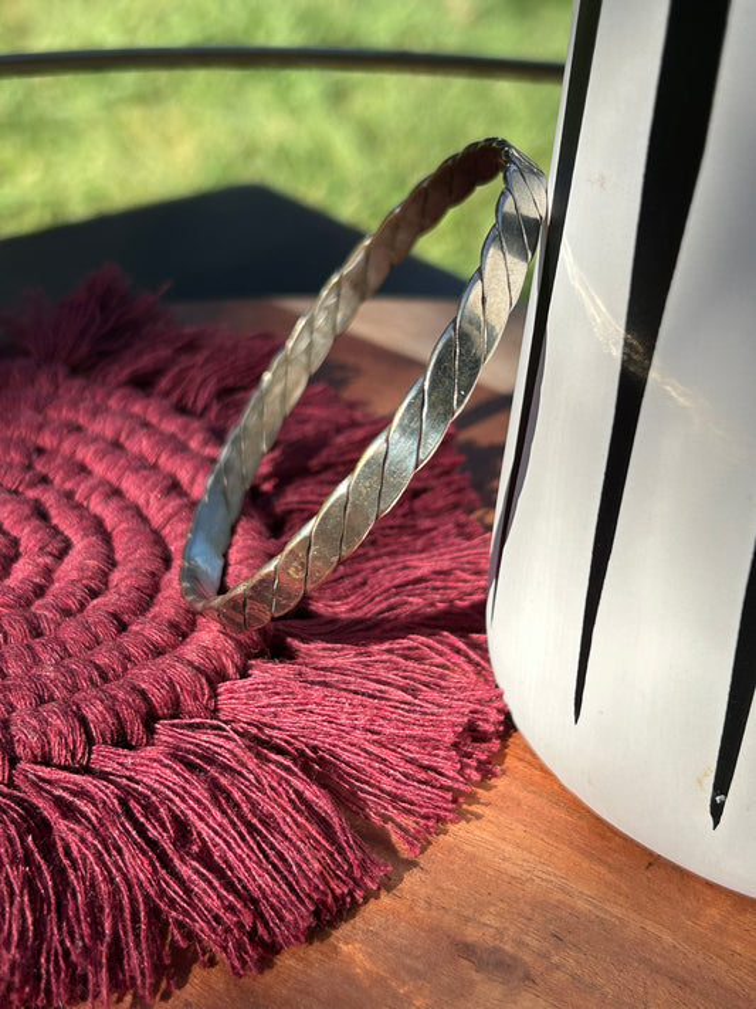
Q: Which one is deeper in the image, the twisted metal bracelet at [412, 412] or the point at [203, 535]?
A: My answer is the point at [203, 535].
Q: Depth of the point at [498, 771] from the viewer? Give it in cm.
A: It's roughly 23.7 cm from the lens.
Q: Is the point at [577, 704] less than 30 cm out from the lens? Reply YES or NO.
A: YES
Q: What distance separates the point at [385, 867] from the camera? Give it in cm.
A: Roughly 22.1 cm from the viewpoint.
